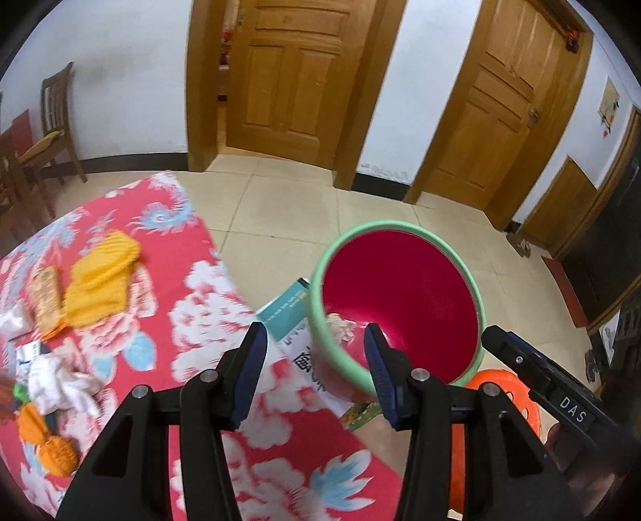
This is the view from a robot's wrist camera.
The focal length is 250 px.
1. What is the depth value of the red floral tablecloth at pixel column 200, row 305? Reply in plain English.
The red floral tablecloth at pixel column 200, row 305 sits 20.6 cm from the camera.
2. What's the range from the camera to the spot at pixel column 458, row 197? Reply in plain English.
From the viewpoint of this photo, the spot at pixel column 458, row 197 is 160.7 cm away.
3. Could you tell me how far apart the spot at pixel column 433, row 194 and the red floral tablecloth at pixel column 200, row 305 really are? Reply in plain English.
The red floral tablecloth at pixel column 200, row 305 lies at a distance from the spot at pixel column 433, row 194 of about 179.1 cm.
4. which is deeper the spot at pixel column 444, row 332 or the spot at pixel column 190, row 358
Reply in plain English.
Given the spot at pixel column 444, row 332 and the spot at pixel column 190, row 358, the farther one from the lens is the spot at pixel column 444, row 332.
